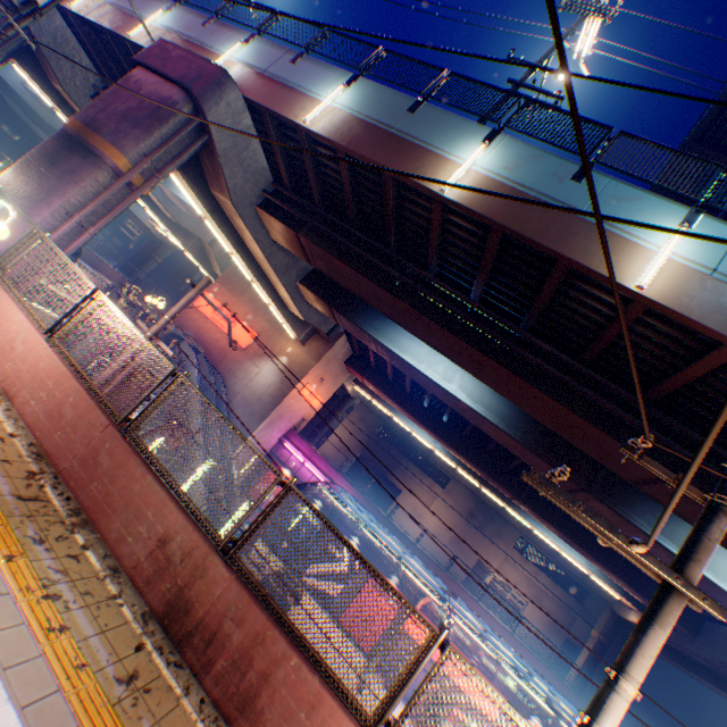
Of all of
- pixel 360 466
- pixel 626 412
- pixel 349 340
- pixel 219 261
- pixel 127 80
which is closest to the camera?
pixel 626 412

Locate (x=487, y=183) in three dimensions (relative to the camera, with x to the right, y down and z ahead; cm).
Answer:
(313, -454, 916)

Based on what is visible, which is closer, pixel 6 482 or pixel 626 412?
pixel 6 482

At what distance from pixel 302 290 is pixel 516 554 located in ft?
129

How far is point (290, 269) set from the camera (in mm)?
18688

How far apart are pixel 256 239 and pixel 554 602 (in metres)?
46.9

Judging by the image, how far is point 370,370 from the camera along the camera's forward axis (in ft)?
96.3

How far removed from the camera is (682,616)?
20.9m

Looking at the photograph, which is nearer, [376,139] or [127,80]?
[376,139]

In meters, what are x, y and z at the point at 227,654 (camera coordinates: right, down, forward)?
(-1.56, 3.36, 4.19)

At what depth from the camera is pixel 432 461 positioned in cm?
4656

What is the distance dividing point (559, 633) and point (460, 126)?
48.4 meters

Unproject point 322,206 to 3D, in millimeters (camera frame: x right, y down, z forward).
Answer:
(-1577, -5985, 13828)

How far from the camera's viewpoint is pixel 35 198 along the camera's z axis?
10.5 metres

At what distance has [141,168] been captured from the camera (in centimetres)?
1113

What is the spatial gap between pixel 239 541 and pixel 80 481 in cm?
260

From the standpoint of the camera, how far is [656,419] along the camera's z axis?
973cm

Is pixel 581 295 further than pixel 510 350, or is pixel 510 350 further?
pixel 510 350

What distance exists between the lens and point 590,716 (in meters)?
3.07

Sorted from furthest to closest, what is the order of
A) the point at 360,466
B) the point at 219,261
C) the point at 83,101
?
the point at 360,466 → the point at 219,261 → the point at 83,101

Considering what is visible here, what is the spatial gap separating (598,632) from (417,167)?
37.5 meters

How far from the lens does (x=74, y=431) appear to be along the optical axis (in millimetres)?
5582

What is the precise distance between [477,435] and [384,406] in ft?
34.2
